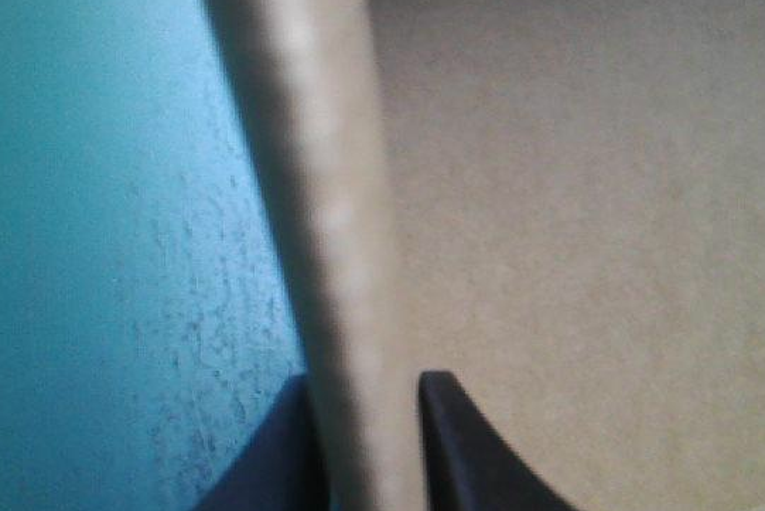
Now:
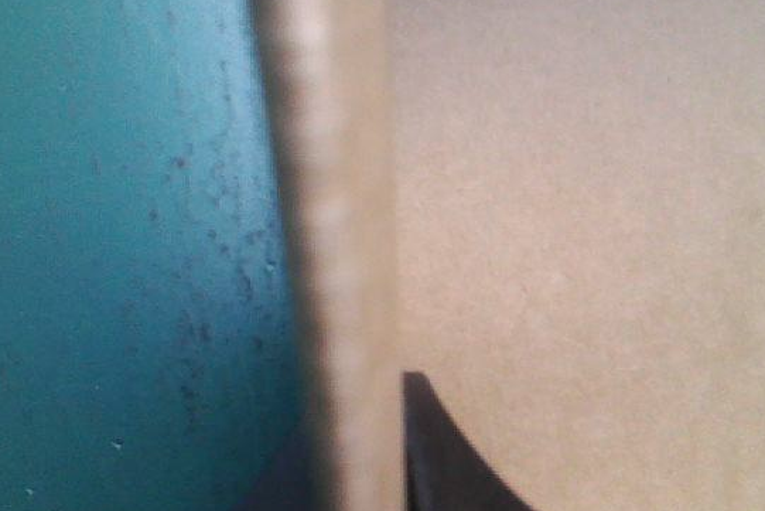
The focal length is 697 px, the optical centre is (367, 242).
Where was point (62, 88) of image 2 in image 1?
[115, 279]
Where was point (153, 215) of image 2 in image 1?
[175, 362]
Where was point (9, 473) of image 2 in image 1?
out of view
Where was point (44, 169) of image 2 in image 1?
[100, 333]
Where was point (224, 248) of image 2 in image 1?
[225, 382]
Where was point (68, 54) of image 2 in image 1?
[120, 258]
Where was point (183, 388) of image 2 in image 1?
[195, 485]
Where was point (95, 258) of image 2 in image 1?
[134, 393]
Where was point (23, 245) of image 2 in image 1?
[83, 387]
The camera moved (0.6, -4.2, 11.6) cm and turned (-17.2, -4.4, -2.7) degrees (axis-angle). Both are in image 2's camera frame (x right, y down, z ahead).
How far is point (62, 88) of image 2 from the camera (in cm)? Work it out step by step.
Match in image 1: (115, 279)
Lens distortion: small
Corrected for the turn = (115, 279) rotated by (17.2, 4.4, 2.7) degrees = (171, 57)
Disparity in x = 171 - 62 = 109 px
Pixels from centre = 171 - 367 = -196 px
Depth = (focal length · move right - pixels from centre · move ahead) / disparity = (697 · 0.6 - (-196) · 11.6) / 109 = (418.2 - (-2273.6)) / 109 = 2691.8 / 109 = 24.7 cm
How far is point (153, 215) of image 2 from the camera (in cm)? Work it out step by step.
Match in image 1: (175, 362)
Lens distortion: small
Corrected for the turn = (175, 362) rotated by (17.2, 4.4, 2.7) degrees = (232, 143)
Disparity in x = 232 - 153 = 79 px
Pixels from centre = 232 - 367 = -135 px
Depth = (focal length · move right - pixels from centre · move ahead) / disparity = (697 · 0.6 - (-135) · 11.6) / 79 = (418.2 - (-1566)) / 79 = 1984.2 / 79 = 25.1 cm
